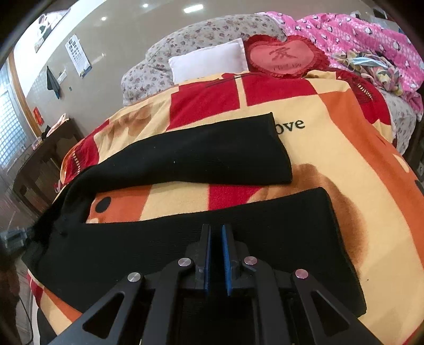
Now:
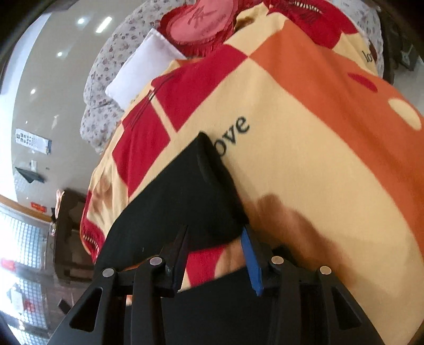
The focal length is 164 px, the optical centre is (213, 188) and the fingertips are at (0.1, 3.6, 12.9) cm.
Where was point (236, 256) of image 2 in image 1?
[273, 193]
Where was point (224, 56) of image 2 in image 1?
[302, 85]
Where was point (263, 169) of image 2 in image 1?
[307, 151]
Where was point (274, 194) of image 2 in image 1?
[312, 165]
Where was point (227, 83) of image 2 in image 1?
[298, 99]
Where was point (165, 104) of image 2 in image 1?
[246, 87]
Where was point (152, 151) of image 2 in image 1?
[218, 107]
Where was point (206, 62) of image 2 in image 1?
[288, 81]
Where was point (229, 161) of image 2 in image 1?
[283, 139]
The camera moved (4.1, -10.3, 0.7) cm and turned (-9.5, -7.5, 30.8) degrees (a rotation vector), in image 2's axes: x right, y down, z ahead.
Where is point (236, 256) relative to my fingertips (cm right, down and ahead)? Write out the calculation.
Match in image 1: (273, 193)
Lens distortion: small
Corrected for the turn = (273, 193) rotated by (9.5, 7.5, -30.8) degrees = (286, 126)
Disparity in y = 126 - 256 = -130 px
Pixels from centre = 126 - 188 = -62 px
Depth = (focal length · move down - pixels from centre · move ahead) / disparity = (164 · (-10.3) - (-62) · 0.7) / (-130) = (-1689.2 - (-43.4)) / (-130) = -1645.8 / (-130) = 12.7 cm
Right of the camera ≈ 1.9 cm
Down from the camera ≈ 5.7 cm
Offset = (right, down, depth) - fingertips = (1.9, 5.7, 12.7) - (0.1, 3.6, 12.9) = (1.8, 2.1, -0.2) cm
Would the fingertips close on that exact spot? no
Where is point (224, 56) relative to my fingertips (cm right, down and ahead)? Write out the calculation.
Match in image 1: (302, 85)
Lens distortion: too large to triangulate
Depth ≈ 14.8 cm
Right of the camera ≈ 1.4 cm
Down from the camera ≈ -15.7 cm
Offset = (right, down, depth) - fingertips = (1.4, -15.7, 14.8) - (0.1, 3.6, 12.9) = (1.3, -19.3, 1.9) cm
Would the fingertips close on that exact spot? no
